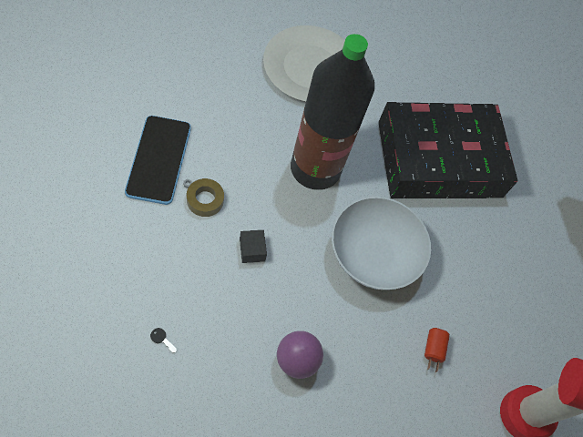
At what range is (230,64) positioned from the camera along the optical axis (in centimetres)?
117.7

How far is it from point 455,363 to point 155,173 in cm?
55.6

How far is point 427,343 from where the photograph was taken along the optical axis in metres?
0.976

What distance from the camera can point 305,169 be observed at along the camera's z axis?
1.042 metres

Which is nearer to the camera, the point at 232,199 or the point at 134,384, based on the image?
the point at 134,384

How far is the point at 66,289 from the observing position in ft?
3.131

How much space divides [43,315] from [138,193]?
0.233m

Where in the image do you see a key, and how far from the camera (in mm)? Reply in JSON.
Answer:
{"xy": [161, 338], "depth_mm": 938}

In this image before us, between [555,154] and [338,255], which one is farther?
[555,154]

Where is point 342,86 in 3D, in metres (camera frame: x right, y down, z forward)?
(0.067, -0.176, 0.861)

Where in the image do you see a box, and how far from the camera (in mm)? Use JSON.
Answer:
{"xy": [445, 151], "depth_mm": 1079}

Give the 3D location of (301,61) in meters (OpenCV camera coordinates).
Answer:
(0.019, -0.289, 1.197)

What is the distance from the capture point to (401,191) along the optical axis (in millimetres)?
1075

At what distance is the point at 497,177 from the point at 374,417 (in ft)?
1.440

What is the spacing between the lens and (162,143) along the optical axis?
107.6cm

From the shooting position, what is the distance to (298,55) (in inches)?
47.33

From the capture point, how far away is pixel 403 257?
1.042 meters

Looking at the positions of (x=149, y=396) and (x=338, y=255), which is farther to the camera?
(x=338, y=255)

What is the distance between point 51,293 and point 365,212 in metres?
0.496
